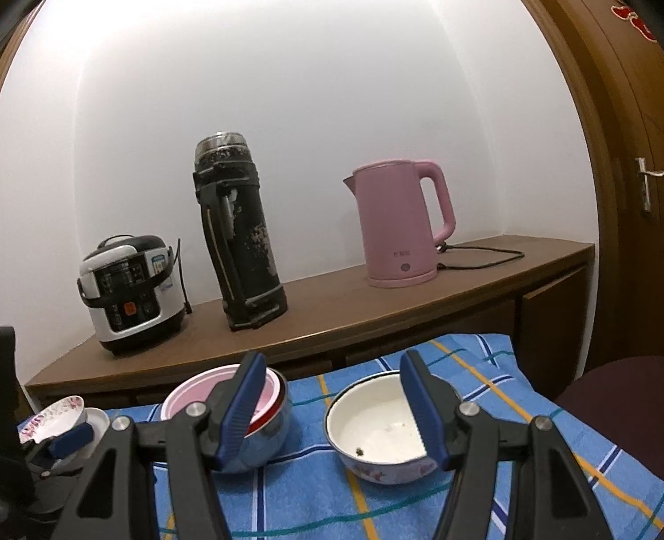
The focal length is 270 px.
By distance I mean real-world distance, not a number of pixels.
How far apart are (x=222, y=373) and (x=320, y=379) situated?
123 millimetres

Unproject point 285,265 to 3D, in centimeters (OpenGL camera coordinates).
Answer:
(-12.8, 1.3, -73.8)

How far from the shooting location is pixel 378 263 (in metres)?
0.50

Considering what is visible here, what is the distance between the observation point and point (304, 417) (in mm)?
253

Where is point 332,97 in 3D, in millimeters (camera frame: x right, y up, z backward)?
(3, 513, -691)

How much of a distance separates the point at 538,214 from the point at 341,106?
27.09 inches

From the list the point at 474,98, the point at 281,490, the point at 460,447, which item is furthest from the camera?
the point at 474,98

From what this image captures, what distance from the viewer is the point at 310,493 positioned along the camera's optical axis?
0.509 ft

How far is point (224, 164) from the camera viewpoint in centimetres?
38.1

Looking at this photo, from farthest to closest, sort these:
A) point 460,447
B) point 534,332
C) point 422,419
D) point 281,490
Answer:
point 534,332, point 281,490, point 422,419, point 460,447

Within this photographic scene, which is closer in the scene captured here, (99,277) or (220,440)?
(220,440)

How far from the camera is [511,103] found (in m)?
0.61

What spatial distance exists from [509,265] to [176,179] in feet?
2.79

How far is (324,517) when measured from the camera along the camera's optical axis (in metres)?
0.13

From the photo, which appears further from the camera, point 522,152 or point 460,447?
point 522,152

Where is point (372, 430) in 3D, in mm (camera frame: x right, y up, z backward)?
(38, -145, -215)

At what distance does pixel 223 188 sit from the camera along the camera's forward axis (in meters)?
0.39

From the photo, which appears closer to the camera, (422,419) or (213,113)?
(422,419)

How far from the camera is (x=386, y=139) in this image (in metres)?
0.73

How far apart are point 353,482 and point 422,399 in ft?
0.46

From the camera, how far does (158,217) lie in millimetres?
653

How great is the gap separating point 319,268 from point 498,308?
0.48m

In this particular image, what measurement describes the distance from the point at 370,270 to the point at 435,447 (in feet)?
1.55
